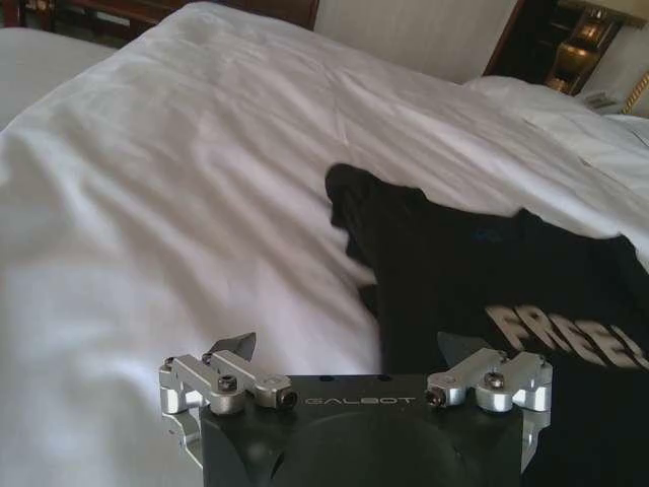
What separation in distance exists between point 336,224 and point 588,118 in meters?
1.06

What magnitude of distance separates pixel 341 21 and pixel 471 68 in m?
1.17

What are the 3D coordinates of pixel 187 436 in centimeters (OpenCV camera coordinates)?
(-5.1, 6.8, 14.5)

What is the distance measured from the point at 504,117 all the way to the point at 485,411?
3.883ft

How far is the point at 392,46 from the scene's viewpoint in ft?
10.50

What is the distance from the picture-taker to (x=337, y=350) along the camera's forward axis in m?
0.28

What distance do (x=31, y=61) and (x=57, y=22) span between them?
195.1 centimetres

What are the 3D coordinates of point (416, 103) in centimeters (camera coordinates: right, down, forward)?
(19.8, -32.0, 88.0)

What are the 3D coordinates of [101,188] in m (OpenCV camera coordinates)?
(-0.194, -0.052, 0.343)

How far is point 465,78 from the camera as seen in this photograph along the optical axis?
338.9 centimetres

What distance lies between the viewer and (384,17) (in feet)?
10.09

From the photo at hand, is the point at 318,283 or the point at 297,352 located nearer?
the point at 297,352

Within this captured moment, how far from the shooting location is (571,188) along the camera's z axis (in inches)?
27.64

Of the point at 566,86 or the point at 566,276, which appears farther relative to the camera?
the point at 566,86

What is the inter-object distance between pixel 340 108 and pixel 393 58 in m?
2.86

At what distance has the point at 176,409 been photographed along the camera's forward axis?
15.2 centimetres

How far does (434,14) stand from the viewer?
3.10 metres

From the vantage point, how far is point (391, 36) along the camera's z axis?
3157 mm

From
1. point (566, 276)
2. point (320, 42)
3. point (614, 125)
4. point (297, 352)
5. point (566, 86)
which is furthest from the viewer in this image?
point (566, 86)

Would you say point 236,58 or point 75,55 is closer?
point 236,58

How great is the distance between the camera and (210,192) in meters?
0.39

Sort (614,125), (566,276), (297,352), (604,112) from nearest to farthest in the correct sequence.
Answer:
(297,352) → (566,276) → (614,125) → (604,112)

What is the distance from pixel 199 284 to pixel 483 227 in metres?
0.37
